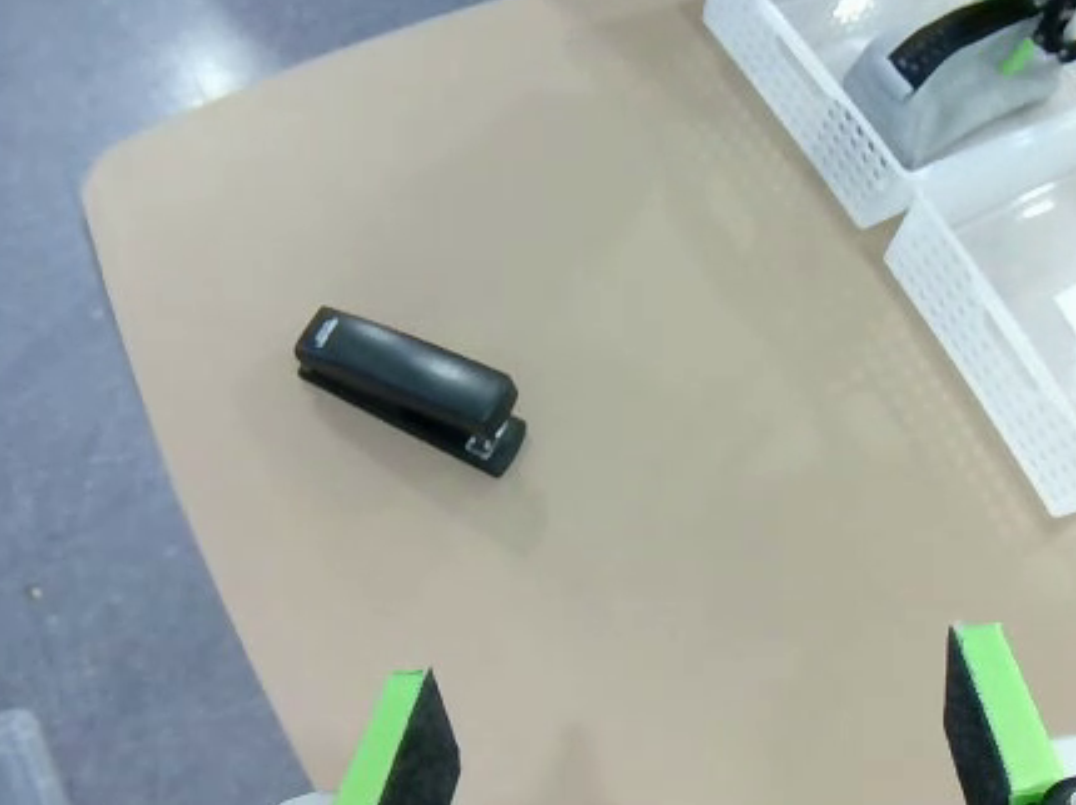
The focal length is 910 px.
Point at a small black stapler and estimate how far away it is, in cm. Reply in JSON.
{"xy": [454, 401], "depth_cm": 40.4}
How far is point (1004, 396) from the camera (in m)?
0.49
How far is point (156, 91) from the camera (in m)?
1.57
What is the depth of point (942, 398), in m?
0.52
